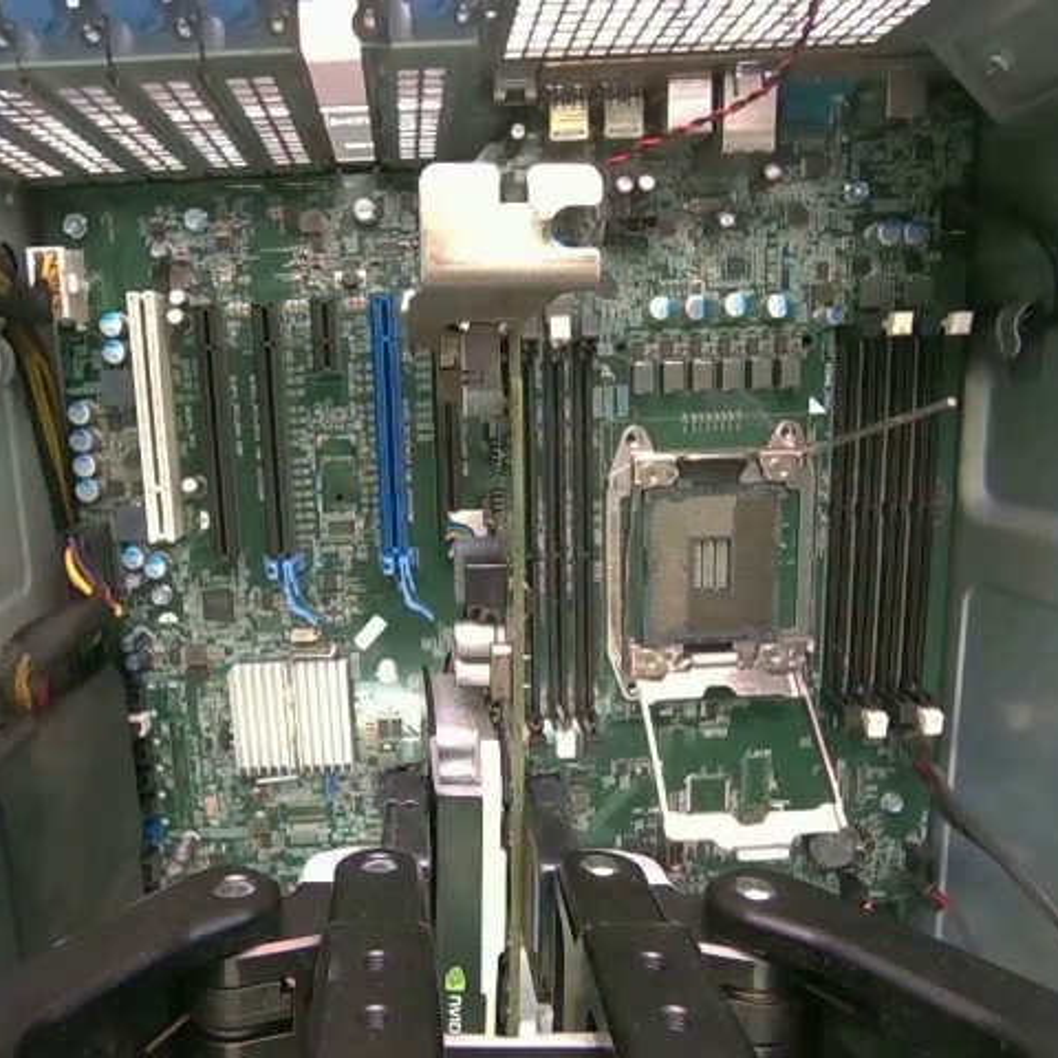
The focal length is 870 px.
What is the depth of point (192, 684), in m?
0.326
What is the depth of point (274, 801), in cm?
33.4
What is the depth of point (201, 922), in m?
0.095
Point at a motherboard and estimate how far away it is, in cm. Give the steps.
Position in the image: (314, 497)
Endpoints: (77, 471), (952, 494)
Apparent span = √((952 − 77)² + (494 − 471)²) = 875 px
Real span ≈ 31.7 cm
Depth = focal length × real span ÷ apparent span = 870 × 31.7 ÷ 875 = 31.5 cm
